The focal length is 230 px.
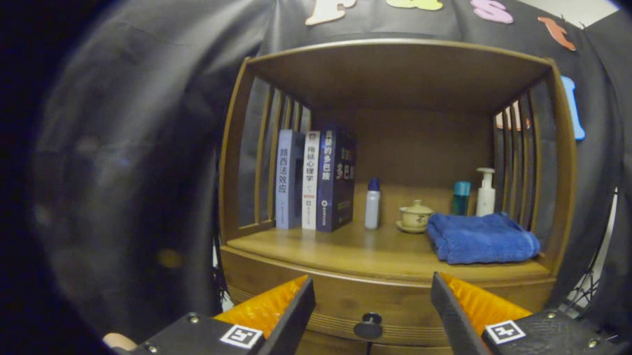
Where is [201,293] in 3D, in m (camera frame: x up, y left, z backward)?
(-0.450, 0.448, -0.650)

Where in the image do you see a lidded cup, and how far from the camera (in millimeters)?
[416, 216], 503 millimeters

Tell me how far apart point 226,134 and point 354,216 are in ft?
1.506

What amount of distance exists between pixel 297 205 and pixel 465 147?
50.6 centimetres

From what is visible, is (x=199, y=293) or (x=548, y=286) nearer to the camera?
(x=548, y=286)

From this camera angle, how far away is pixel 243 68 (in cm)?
40.5

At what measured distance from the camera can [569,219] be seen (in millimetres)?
160

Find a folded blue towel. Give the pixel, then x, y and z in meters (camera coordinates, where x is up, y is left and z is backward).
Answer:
(481, 237), at (-0.106, -0.249, -0.274)

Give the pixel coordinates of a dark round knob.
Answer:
(368, 327)

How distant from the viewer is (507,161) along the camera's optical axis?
39.5cm

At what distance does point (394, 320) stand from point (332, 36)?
3.468ft

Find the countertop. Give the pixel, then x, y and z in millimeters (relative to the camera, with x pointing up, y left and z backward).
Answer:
(369,250), at (-143, -86, -365)

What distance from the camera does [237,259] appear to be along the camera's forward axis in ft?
1.059

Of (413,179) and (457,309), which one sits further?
(413,179)

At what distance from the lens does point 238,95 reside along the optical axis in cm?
39.6

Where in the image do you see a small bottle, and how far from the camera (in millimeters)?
(373, 205), 564 millimeters

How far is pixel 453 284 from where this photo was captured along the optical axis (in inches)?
4.13

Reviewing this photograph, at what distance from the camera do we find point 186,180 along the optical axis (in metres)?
0.681

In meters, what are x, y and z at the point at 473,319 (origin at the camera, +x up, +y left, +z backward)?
(-0.074, -0.066, -0.065)

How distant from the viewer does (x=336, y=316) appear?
10.51 inches

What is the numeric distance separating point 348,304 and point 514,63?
507 millimetres

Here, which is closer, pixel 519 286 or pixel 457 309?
pixel 457 309

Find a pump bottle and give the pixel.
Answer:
[486, 191]
